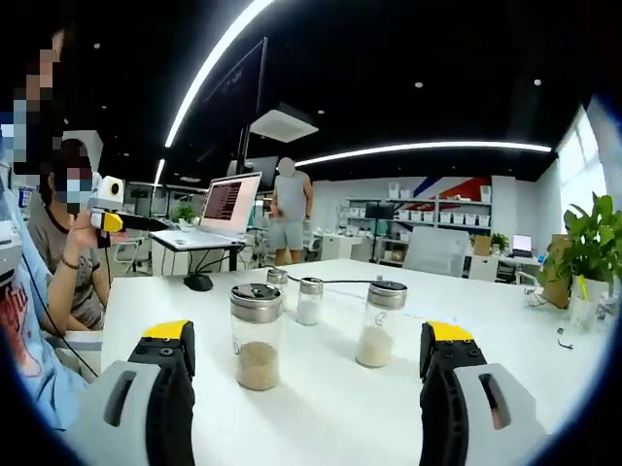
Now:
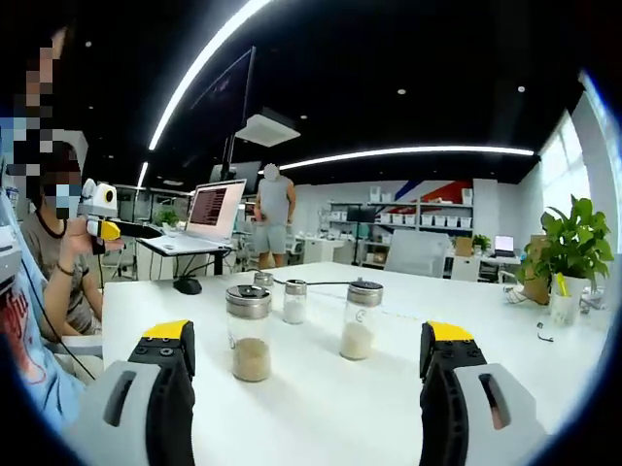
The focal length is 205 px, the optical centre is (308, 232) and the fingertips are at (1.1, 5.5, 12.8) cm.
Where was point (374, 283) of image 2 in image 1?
[397, 283]
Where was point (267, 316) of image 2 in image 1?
[277, 318]
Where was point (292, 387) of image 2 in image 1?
[302, 396]
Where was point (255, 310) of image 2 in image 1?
[262, 313]
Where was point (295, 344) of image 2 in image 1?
[309, 347]
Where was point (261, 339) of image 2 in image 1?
[269, 343]
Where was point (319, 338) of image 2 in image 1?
[334, 341]
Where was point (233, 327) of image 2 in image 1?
[238, 331]
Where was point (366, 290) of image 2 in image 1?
[389, 291]
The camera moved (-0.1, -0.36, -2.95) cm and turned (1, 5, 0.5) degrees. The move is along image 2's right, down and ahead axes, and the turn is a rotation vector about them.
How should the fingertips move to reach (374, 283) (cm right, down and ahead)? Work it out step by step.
Same point in image 1: (397, 283)
Lens distortion: small
With the camera's turn undone = (397, 283) rotated by (-1, -5, -0.5) degrees = (377, 284)
Disparity in x = 377 - 374 = 3 px, too small to triangulate
Depth ≈ 30.7 cm
Right of the camera ≈ 10.4 cm
Down from the camera ≈ 8.2 cm
From the fingertips = (right, down, depth) - fingertips = (10.4, 8.2, 30.7) - (1.1, 5.5, 12.8) = (9.3, 2.7, 17.9) cm
Would closing now pinch that exact spot? no
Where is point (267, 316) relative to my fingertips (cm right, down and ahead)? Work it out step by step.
Same point in image 1: (277, 318)
Lens distortion: small
With the camera's turn undone = (277, 318) rotated by (-1, -5, -0.5) degrees = (259, 324)
Disparity in x = 259 - 267 = -8 px, too small to triangulate
Depth ≈ 21.5 cm
Right of the camera ≈ -4.7 cm
Down from the camera ≈ 9.5 cm
From the fingertips = (right, down, depth) - fingertips = (-4.7, 9.5, 21.5) - (1.1, 5.5, 12.8) = (-5.8, 4.0, 8.7) cm
Would closing now pinch that exact spot? no
